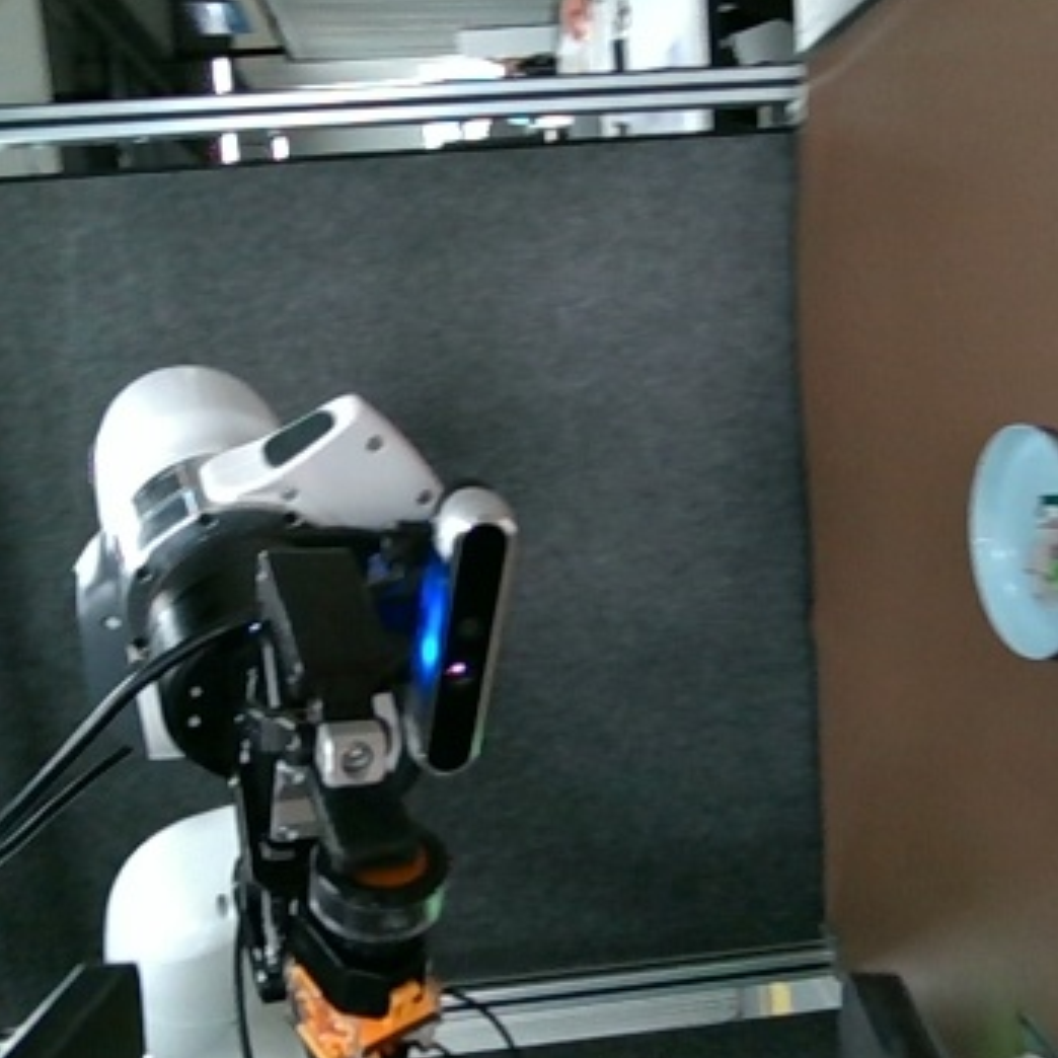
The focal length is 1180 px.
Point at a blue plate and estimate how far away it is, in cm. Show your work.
Pixel: (1032, 509)
Edges: (1038, 430), (1038, 658)
Span in the image = 658 - 430 = 228 px
Real span: about 17.8 cm
Distance = focal length * real span / span in the image = 1180 * 17.8 / 228 = 92.1 cm
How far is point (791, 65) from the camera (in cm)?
143.4
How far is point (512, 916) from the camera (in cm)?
168.0
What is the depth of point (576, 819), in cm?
165.8
